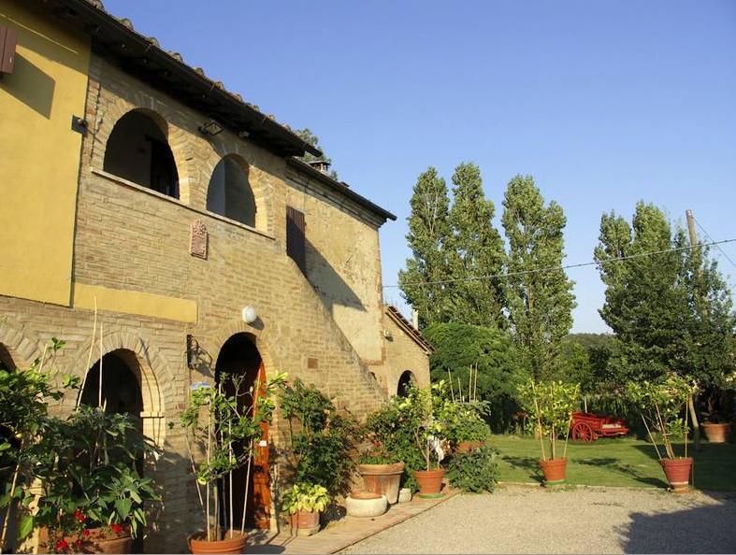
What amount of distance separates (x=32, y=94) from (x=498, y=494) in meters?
10.1

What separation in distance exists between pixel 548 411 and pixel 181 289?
26.6 ft

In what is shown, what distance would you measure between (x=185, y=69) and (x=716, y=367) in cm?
1804

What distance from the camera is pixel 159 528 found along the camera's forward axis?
645 cm

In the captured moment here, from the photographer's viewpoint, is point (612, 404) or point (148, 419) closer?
point (148, 419)

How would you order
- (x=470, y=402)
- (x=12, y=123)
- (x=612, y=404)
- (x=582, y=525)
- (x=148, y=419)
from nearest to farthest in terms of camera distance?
(x=12, y=123)
(x=148, y=419)
(x=582, y=525)
(x=470, y=402)
(x=612, y=404)

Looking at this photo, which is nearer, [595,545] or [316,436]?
[595,545]

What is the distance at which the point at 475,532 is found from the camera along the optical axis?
802 centimetres

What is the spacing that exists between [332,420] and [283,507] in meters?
1.59

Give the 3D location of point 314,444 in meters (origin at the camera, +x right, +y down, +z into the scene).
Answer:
(-0.82, 2.55, 8.66)

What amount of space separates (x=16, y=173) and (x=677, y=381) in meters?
11.5

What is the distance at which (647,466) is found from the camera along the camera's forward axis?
1404cm

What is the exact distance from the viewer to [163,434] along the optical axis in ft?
22.2

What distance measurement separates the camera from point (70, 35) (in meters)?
6.52

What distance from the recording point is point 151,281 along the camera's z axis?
702cm

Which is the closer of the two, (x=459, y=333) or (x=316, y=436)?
(x=316, y=436)

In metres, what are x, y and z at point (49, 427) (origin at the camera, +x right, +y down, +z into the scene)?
(-2.75, 1.29, 4.88)

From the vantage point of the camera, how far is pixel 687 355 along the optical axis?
60.4 feet

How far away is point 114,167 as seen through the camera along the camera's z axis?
29.7 ft

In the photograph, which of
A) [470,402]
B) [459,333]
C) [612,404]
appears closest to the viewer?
[470,402]

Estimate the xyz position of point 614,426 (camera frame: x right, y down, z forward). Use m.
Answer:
(9.50, 5.74, 21.80)

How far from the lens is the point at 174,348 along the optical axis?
7.14 m

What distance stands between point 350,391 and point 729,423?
1677 cm
